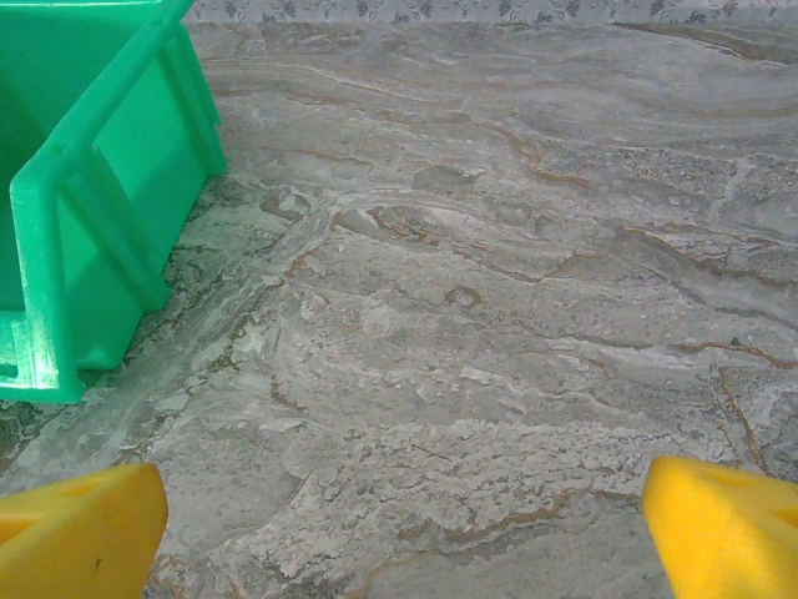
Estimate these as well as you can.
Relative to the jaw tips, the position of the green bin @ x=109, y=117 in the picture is higher.
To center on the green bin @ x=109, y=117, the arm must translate left.
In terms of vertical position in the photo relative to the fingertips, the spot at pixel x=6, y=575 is further down.
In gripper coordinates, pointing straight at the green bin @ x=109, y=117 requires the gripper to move up.
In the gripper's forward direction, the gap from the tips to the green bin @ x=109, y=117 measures 11 cm.
